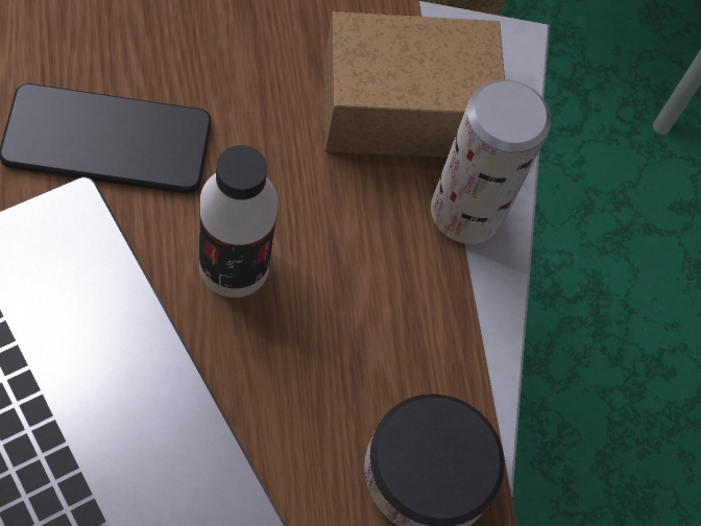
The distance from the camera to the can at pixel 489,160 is 75.0 centimetres.
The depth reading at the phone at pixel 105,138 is 84.6 centimetres.
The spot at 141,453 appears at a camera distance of 74.7 centimetres.
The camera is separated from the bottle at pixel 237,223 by 72.5 centimetres.
